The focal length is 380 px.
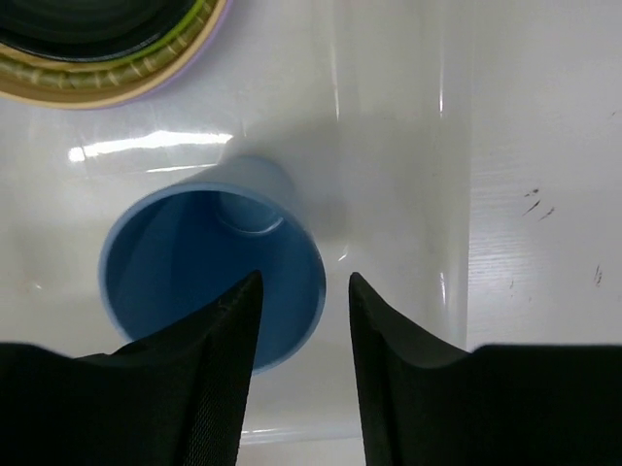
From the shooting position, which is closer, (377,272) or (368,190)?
(368,190)

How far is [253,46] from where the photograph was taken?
0.769ft

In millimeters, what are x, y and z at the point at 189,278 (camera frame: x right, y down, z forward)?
(-68, 25, 198)

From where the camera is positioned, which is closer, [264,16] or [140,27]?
[140,27]

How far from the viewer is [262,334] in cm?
17.5

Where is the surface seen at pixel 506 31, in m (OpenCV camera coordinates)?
(0.120, -0.128, 0.242)

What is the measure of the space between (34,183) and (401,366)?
0.289 metres

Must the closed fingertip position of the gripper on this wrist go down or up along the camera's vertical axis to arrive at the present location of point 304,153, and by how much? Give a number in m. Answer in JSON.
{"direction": "up", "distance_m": 0.071}

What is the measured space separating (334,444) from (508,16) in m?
0.375

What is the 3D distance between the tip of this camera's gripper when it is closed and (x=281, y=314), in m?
0.040

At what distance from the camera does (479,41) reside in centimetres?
24.3

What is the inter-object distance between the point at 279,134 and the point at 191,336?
0.192 metres

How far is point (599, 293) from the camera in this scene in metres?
0.316

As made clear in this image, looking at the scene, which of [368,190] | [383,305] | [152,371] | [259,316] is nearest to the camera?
[152,371]

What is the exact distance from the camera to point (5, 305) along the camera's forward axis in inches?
11.42

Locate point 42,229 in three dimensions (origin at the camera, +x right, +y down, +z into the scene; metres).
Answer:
(-0.197, 0.000, 0.267)

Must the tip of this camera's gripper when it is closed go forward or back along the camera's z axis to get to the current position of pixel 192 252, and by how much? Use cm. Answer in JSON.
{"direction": "forward", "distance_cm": 6.6}

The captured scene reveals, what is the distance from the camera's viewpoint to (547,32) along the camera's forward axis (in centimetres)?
24.4

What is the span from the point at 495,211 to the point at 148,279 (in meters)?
0.241

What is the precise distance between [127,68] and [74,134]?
0.243 feet

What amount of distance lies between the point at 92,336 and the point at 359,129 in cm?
26.3

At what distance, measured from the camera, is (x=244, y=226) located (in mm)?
275

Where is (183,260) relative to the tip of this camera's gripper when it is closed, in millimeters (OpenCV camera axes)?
(-66, -3, 52)

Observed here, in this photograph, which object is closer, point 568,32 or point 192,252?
point 192,252

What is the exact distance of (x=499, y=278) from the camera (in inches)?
12.04

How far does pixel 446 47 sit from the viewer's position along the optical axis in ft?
0.798

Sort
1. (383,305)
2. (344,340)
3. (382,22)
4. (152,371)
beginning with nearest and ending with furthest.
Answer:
(152,371), (383,305), (382,22), (344,340)
